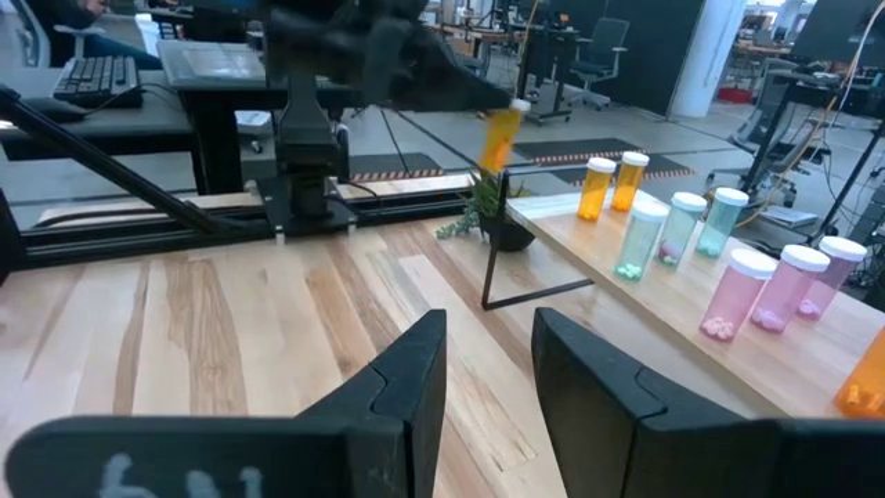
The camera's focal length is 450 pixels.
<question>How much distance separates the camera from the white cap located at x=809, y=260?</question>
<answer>The white cap located at x=809, y=260 sits about 11.7 in away.</answer>
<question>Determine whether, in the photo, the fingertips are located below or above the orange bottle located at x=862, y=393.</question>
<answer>The fingertips appear above the orange bottle located at x=862, y=393 in the photo.</answer>
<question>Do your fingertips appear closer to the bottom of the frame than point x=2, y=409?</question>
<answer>No.</answer>
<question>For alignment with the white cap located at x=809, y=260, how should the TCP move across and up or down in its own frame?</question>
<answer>In the gripper's frame, pointing the fingers straight at the white cap located at x=809, y=260 calls for a shift of 9.2 in right and 2.2 in down.</answer>
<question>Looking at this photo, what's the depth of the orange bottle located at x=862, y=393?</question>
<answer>10.0 in or so.</answer>
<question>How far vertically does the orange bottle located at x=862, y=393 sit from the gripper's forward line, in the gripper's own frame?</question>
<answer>Estimate: 4.3 in down.</answer>
